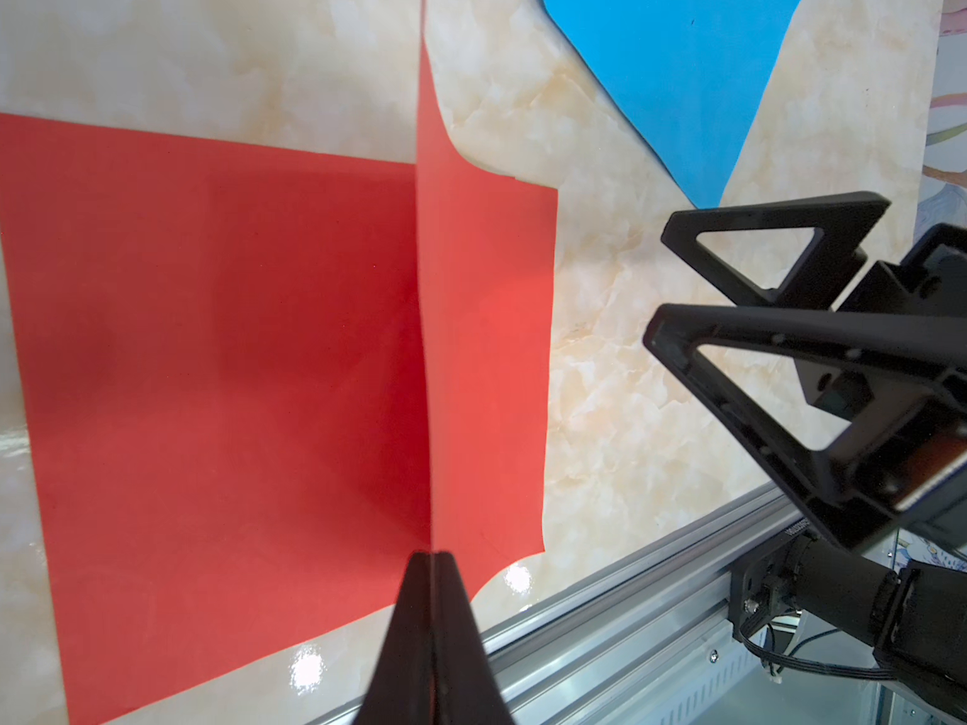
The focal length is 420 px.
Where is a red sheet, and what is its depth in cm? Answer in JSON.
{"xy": [214, 270], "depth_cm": 15.1}
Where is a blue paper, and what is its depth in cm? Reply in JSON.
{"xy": [676, 37], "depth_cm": 25.2}
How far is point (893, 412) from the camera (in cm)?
10.5
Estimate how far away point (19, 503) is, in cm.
13.4
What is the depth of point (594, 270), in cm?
24.2
